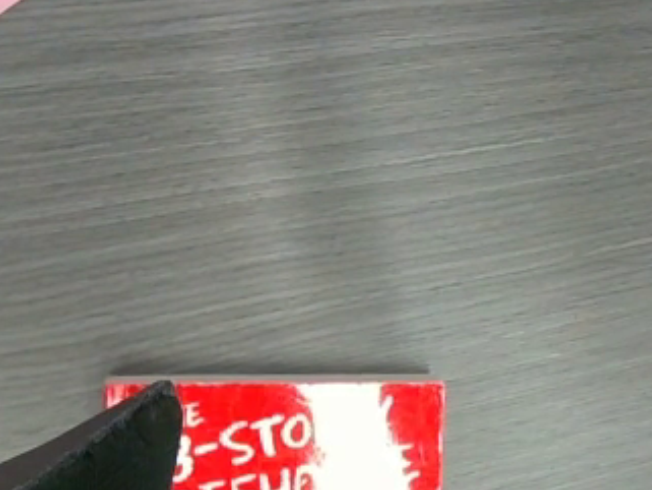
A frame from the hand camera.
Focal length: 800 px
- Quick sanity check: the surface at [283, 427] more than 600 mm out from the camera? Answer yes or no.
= No
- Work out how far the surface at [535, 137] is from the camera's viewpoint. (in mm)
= 338
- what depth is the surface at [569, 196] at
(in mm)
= 340
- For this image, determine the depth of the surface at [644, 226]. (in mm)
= 345
